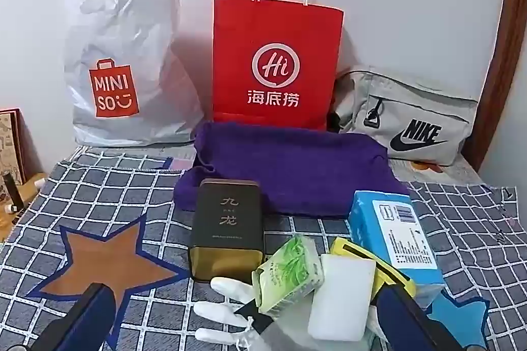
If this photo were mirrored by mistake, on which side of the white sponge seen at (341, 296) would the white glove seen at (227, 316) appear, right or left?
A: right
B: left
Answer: A
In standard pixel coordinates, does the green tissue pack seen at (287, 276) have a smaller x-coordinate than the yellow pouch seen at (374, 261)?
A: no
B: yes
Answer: B
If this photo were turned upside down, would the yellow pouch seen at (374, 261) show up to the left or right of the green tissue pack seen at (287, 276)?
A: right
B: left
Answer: B
